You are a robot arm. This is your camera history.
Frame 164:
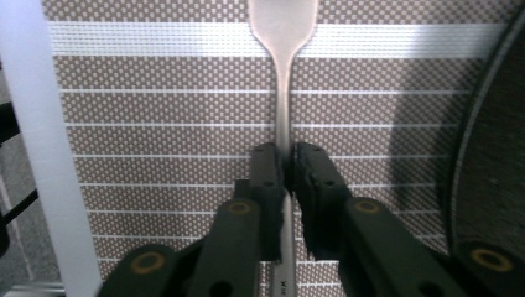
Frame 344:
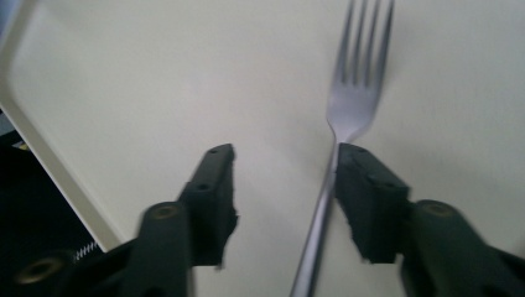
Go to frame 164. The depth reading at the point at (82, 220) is 119 millimeters.
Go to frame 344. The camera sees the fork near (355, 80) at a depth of 144 millimeters.
